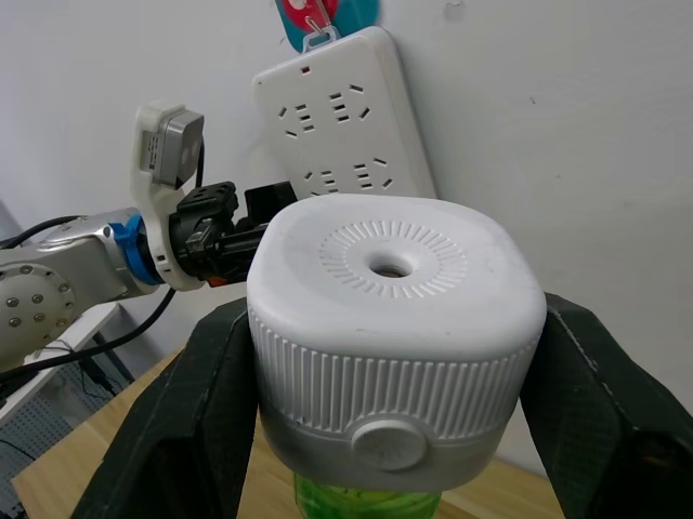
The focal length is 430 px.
Could you tell me the width of the heater? -> Approximately 4.9 cm
If I'm looking through this camera, how far away is the heater? -> Approximately 6.9 cm
